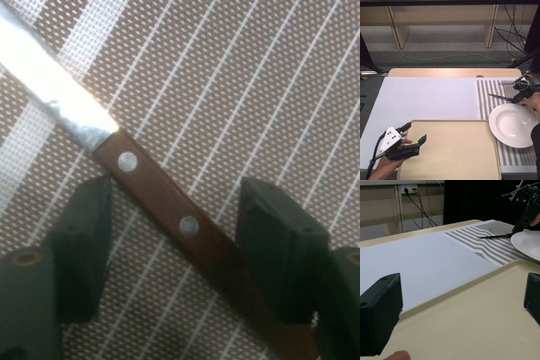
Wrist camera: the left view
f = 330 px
Prompt: The wooden-handled steel knife located at column 159, row 200 and the surface at column 98, row 202: which one is nearer to the camera?
Response: The surface at column 98, row 202

Prompt: Which is the far one, the surface at column 237, row 171 or the surface at column 60, row 278?
Response: The surface at column 237, row 171

Prompt: Please determine how far apart the surface at column 98, row 202 and the surface at column 113, row 170 are.
Response: 2.8 cm

Prompt: Check whether the distance from the camera to the surface at column 245, row 282 is below 22 cm.
Response: Yes

Prompt: what depth is the surface at column 113, row 170 at
Response: 10.5 cm

Prompt: Taking depth into account, what's the distance between the wooden-handled steel knife located at column 159, row 200 and the surface at column 237, row 171?
Response: 3.1 cm

Prompt: please estimate depth for the surface at column 339, row 146
Response: 12.7 cm

